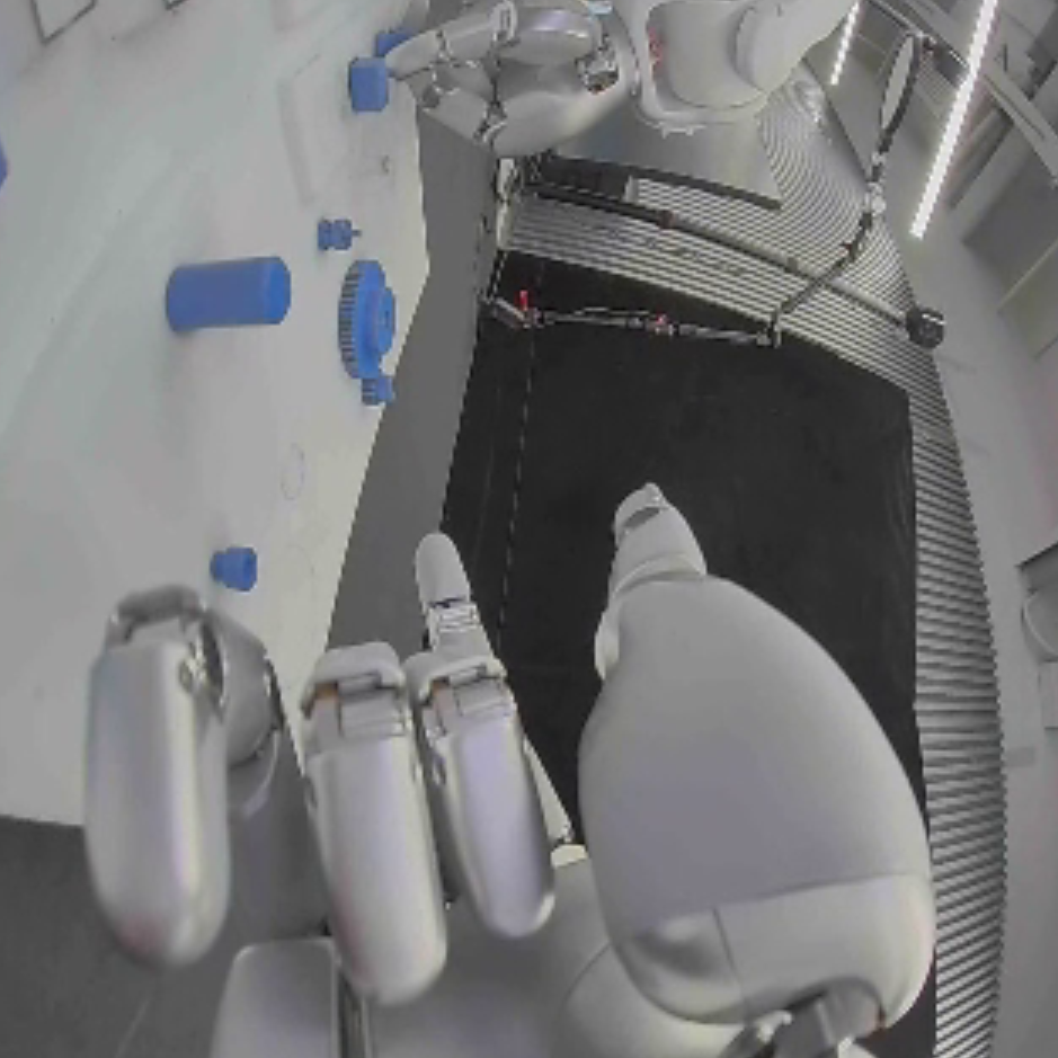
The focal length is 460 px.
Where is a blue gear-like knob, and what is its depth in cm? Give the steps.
Position in the image: (363, 322)
Opposite edges: (366, 261), (366, 403)
Span in the image = 403 - 261 = 142 px
Physical span: about 7.7 cm
Distance from the camera = focal length * physical span / span in the image = 460 * 7.7 / 142 = 24.9 cm
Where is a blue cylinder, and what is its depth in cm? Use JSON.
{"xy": [228, 295], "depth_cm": 9.3}
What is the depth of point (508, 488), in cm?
109.1
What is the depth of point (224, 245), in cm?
11.6
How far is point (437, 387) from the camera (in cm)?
53.4
